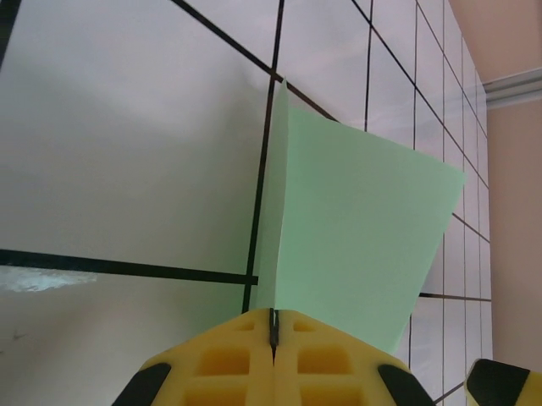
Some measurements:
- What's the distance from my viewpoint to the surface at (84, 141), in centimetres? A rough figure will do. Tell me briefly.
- The depth of the surface at (84, 141) is 10 cm.
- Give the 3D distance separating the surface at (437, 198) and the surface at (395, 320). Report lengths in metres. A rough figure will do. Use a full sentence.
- A straight line from the surface at (437, 198) to the surface at (395, 320) would be 0.11 m long.
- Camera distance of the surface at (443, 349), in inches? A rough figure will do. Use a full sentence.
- Looking through the camera, the surface at (443, 349) is about 14 in away.
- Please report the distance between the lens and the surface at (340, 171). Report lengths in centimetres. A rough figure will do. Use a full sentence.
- The z-distance from the camera to the surface at (340, 171) is 20 cm.
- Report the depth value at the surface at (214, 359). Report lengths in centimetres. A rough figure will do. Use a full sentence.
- From the viewpoint of this photo, the surface at (214, 359) is 7 cm away.
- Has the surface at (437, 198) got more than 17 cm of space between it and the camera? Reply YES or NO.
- YES
